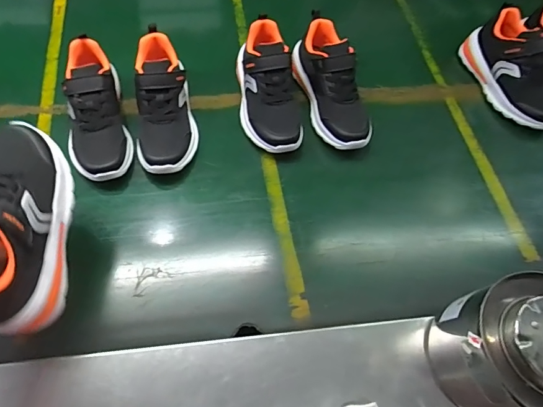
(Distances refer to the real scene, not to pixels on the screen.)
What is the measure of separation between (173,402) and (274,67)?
0.467 metres

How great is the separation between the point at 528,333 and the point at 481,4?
0.930m

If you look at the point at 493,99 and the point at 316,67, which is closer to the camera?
the point at 316,67

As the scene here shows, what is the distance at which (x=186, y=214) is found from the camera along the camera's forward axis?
0.567m

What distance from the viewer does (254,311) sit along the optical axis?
51.1 centimetres

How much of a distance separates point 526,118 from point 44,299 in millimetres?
776

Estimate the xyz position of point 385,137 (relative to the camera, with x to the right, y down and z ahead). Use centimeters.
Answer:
(18.7, -11.1, 68.0)

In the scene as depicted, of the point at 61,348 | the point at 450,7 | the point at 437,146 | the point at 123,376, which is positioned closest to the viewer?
the point at 123,376

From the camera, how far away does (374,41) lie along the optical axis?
1.176 m

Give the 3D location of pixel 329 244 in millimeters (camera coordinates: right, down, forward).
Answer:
(79, 57, 569)

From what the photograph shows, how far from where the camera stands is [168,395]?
0.430m

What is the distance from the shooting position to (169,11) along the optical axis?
3.014 ft

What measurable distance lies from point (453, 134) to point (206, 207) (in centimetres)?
43.7

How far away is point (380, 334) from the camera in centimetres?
49.5

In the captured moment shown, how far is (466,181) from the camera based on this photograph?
2.141 ft

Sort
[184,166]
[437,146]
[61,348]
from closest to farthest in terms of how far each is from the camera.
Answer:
1. [61,348]
2. [184,166]
3. [437,146]

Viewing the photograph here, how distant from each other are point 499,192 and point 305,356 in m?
0.435

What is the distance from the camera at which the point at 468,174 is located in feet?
2.170

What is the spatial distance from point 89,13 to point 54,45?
0.755 feet

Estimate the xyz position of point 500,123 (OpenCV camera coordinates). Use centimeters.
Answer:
(41.1, -14.6, 75.7)

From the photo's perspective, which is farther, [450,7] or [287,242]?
[450,7]

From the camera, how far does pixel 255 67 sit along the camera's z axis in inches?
23.42
